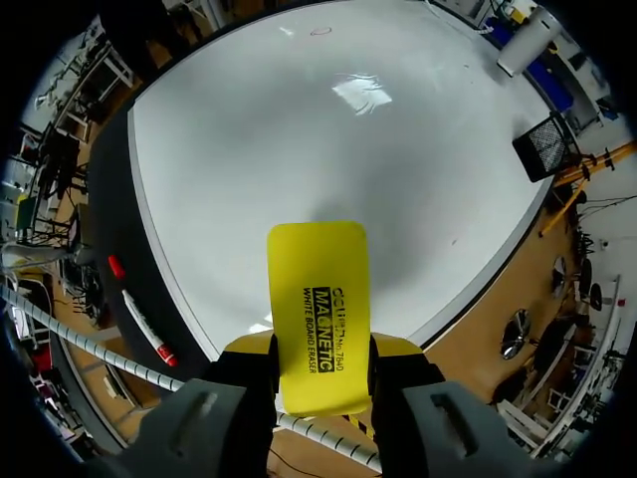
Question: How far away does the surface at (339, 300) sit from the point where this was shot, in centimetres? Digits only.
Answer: 9.0

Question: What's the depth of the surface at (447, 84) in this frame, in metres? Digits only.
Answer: 0.200

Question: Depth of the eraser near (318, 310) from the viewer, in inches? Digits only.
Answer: 3.5

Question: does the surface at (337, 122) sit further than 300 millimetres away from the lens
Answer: no

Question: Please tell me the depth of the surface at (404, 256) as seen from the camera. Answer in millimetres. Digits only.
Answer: 183

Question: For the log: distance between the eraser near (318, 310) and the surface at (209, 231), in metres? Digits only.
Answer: 0.155

